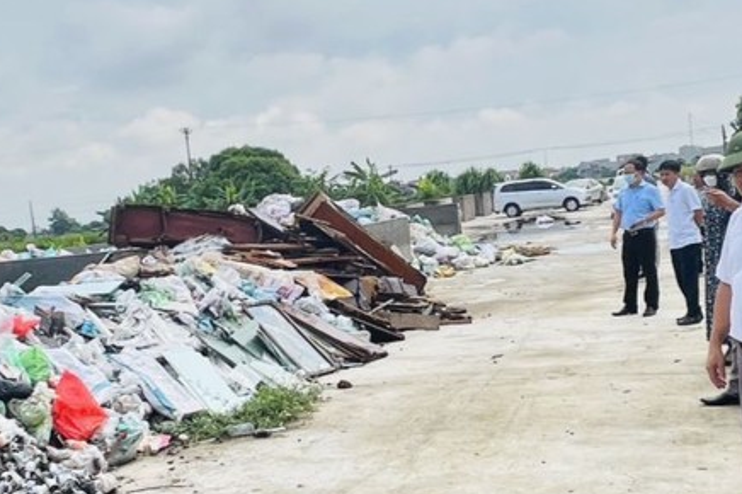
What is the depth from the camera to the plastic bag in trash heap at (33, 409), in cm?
684.8
